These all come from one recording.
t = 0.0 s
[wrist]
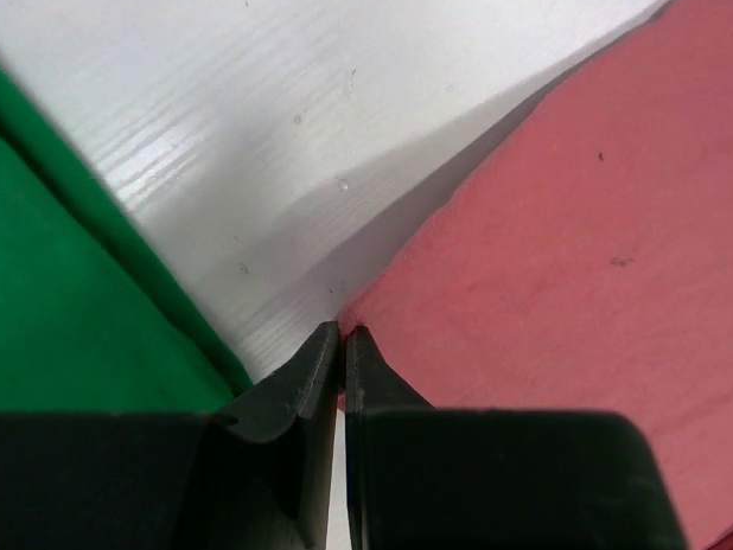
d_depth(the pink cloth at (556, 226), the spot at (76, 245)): 55 mm
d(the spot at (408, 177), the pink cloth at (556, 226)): 70 mm
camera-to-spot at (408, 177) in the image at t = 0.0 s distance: 184 mm
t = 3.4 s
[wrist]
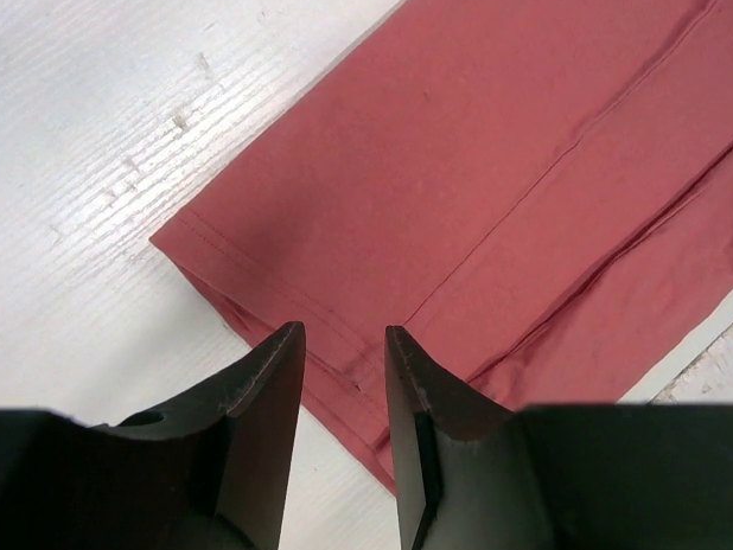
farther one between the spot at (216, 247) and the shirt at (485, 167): the shirt at (485, 167)
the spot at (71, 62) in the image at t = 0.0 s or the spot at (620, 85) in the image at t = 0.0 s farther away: the spot at (620, 85) in the image at t = 0.0 s
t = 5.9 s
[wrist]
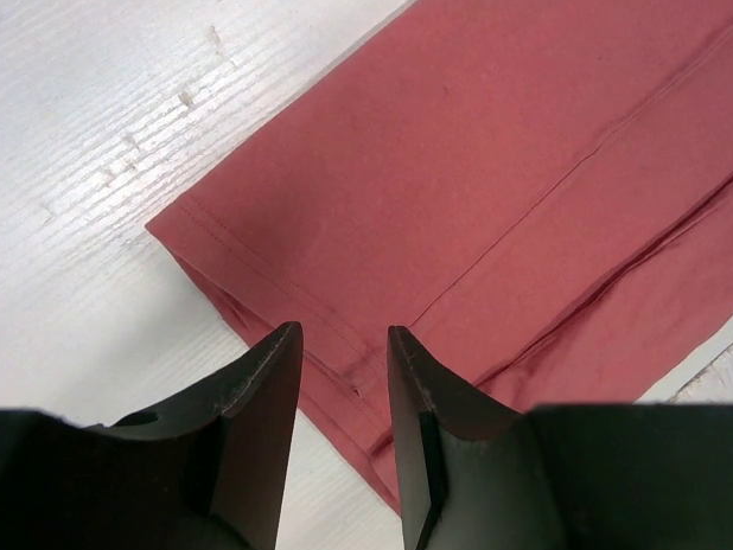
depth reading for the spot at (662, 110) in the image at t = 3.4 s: 283 mm
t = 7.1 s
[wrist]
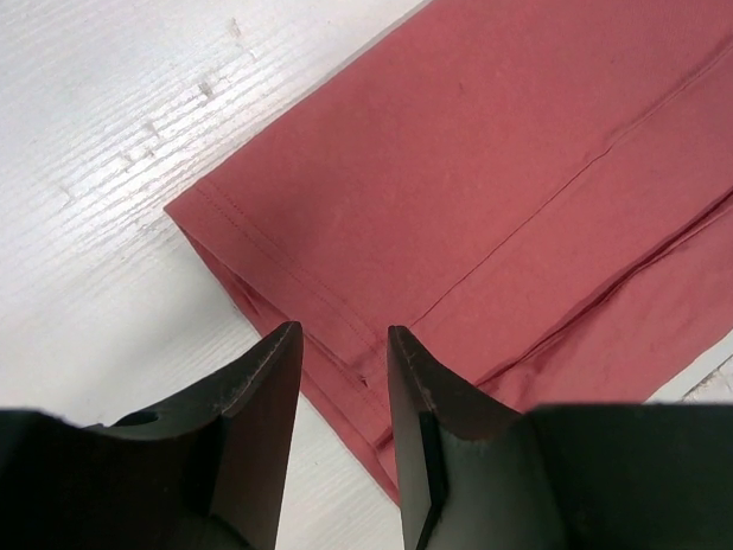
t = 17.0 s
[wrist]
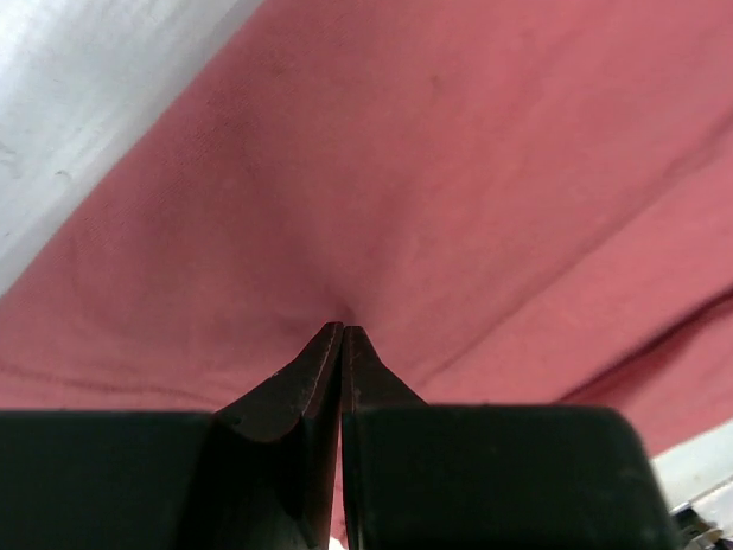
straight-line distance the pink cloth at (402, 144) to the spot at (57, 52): 85 mm
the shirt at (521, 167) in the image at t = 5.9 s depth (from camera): 252 mm
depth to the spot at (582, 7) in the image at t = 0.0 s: 182 mm
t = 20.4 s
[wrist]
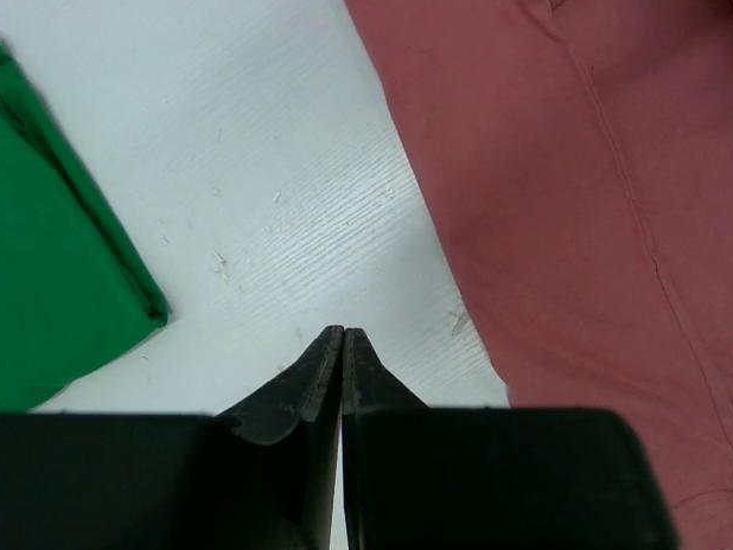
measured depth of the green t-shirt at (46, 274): 312 mm
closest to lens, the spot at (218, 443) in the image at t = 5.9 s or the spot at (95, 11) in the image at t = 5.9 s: the spot at (218, 443) in the image at t = 5.9 s
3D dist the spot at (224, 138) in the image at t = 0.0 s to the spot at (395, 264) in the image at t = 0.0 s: 81 mm
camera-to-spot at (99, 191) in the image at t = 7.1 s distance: 204 mm
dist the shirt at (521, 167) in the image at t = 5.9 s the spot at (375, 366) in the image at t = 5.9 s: 134 mm
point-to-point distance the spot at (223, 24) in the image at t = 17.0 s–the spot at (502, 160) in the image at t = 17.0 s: 85 mm
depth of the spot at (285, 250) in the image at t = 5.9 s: 223 mm
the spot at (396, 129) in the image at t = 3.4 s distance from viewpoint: 241 mm
